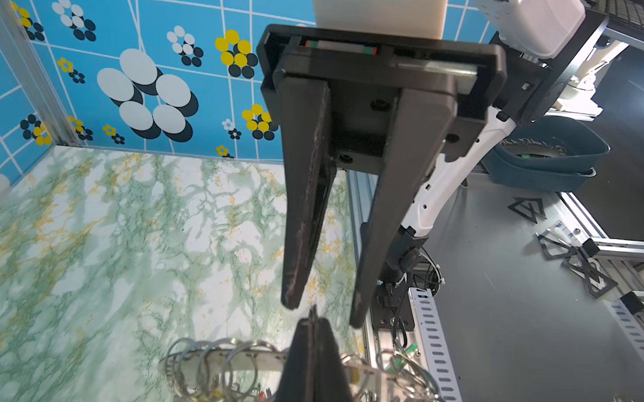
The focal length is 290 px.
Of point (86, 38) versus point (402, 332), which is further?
point (86, 38)

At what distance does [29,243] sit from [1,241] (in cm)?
4.8

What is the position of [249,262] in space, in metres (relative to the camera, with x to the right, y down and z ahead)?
(-0.133, 0.102, 0.553)

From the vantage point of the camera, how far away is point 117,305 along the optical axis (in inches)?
18.64

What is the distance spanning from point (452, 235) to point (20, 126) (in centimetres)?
96.1

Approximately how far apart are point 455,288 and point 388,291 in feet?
0.450

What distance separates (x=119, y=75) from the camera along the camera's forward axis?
61.1cm

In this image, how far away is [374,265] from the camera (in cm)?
11.1

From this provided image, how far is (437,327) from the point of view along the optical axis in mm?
526

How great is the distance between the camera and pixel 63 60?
0.583 metres

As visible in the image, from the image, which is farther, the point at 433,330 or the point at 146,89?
the point at 146,89

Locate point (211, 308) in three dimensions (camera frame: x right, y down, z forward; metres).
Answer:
(-0.180, 0.160, 0.493)

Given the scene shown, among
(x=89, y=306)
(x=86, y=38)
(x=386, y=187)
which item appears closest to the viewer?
(x=386, y=187)

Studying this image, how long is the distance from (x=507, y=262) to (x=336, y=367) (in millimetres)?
667

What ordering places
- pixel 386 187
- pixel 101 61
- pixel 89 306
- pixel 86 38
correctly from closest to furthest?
pixel 386 187 < pixel 89 306 < pixel 86 38 < pixel 101 61

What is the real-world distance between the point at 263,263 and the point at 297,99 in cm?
47.3

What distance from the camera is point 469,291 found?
0.576 m

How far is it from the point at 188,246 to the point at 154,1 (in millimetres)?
442

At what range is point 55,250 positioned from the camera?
0.511 metres

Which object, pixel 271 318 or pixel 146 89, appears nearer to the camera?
pixel 271 318

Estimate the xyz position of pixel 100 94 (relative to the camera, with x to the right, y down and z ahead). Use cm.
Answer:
(-51.9, -23.4, 64.3)

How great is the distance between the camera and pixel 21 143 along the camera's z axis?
0.608 meters

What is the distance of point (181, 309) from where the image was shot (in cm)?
48.4
